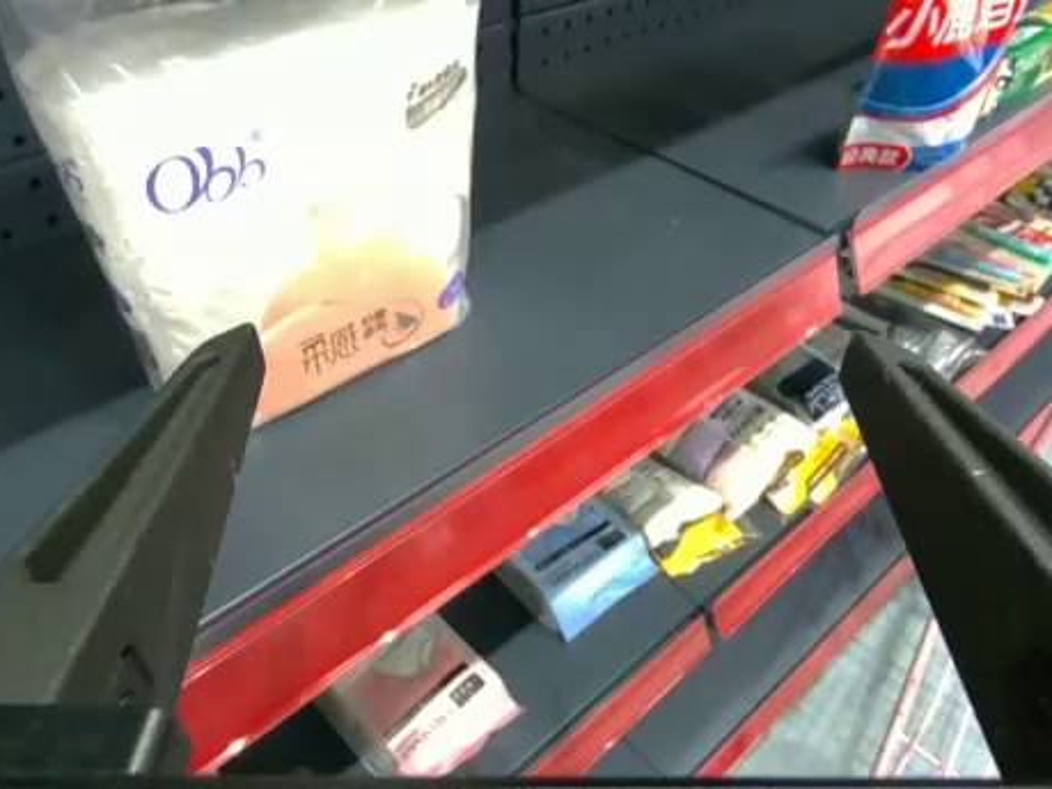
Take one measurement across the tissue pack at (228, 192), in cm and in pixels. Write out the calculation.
True size ≈ 16.0 cm
Endpoints: (65, 192), (470, 192)
Apparent size = 470 - 65 = 405 px
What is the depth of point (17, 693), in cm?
6.7
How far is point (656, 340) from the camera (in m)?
0.379
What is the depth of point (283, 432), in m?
0.342
